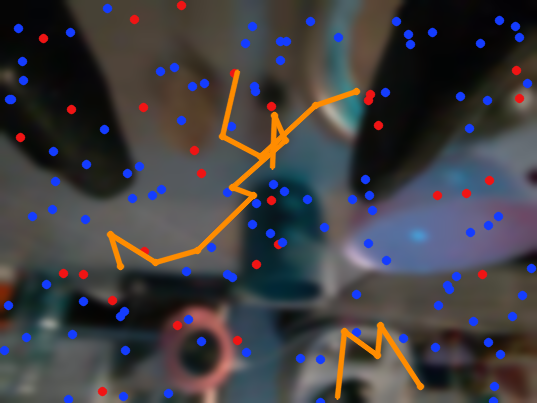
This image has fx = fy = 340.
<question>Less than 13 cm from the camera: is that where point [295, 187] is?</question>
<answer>no</answer>
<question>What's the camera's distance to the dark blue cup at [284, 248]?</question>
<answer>Roughly 23.2 cm from the viewpoint.</answer>
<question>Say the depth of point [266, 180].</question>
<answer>Estimated at 28.8 cm.</answer>
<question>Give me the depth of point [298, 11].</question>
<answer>Point [298, 11] sits about 16.0 cm away.</answer>
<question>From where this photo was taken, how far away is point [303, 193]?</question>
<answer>It's about 26.8 cm away.</answer>
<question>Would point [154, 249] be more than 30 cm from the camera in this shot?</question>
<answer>yes</answer>
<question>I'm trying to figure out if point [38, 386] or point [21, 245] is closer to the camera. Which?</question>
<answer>Should be point [21, 245].</answer>
